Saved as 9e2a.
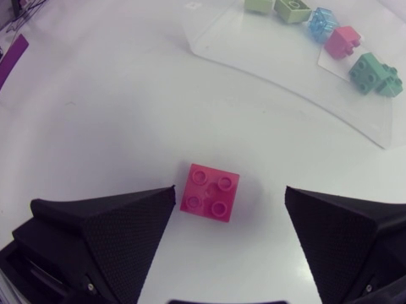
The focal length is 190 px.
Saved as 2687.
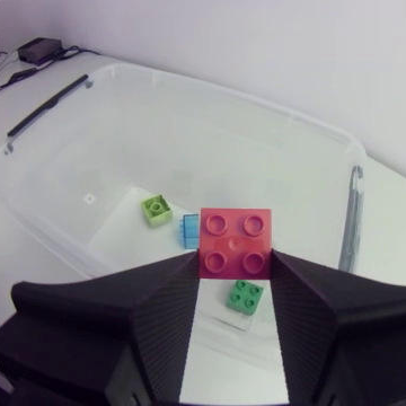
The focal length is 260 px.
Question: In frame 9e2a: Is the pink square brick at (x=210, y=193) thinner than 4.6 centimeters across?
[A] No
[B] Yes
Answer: [B] Yes

